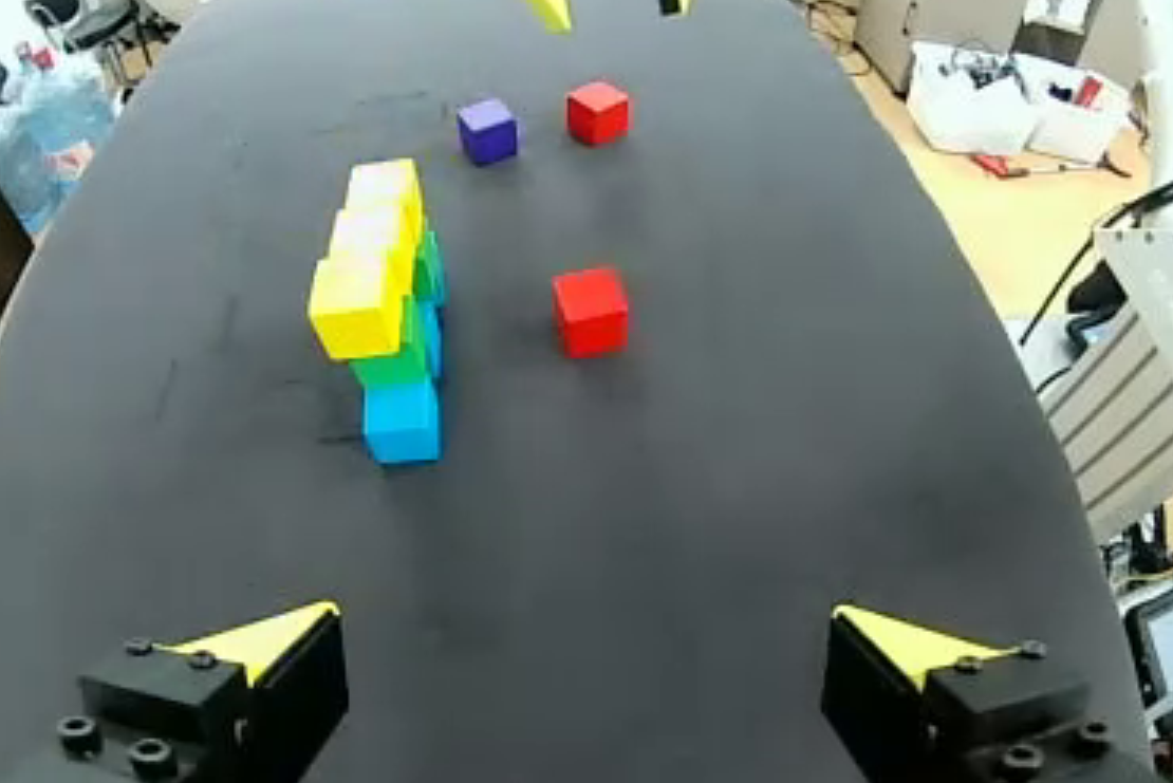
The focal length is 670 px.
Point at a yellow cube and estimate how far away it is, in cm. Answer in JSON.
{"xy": [356, 309], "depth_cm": 25.0}
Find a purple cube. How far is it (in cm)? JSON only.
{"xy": [492, 134], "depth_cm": 41.7}
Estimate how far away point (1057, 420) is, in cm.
61.0
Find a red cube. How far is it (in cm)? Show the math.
Pixel: (591, 296)
Opposite edges: (587, 269), (597, 354)
Size in pixels = √((597 − 587)² + (354 − 269)²) = 86 px
Actual size ≈ 4.3 cm
Depth = focal length × actual size ÷ size in pixels = 670 × 4.3 ÷ 86 = 33.5 cm
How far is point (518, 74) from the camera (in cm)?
50.2
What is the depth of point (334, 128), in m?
0.466
